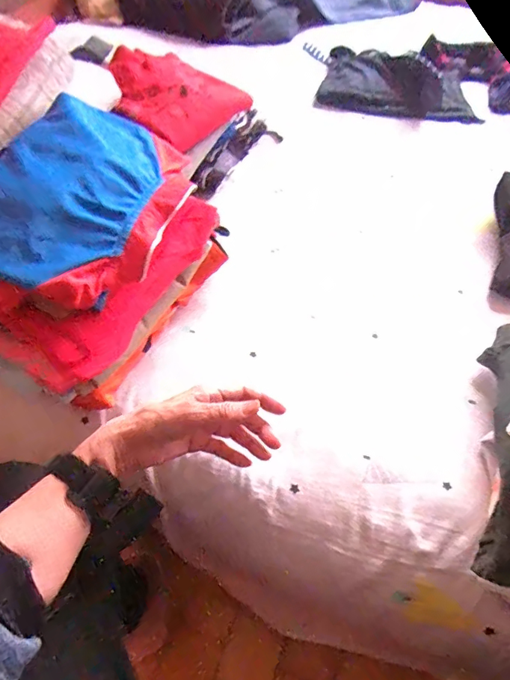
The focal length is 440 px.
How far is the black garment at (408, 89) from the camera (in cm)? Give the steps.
Edge pixels: (315, 103), (478, 117)
Actual size: about 34.2 cm
Size in the image = sqrt((478 - 315)^2 + (117 - 103)^2) = 164 px
Depth = focal length * actual size / size in the image = 440 * 34.2 / 164 = 91.8 cm
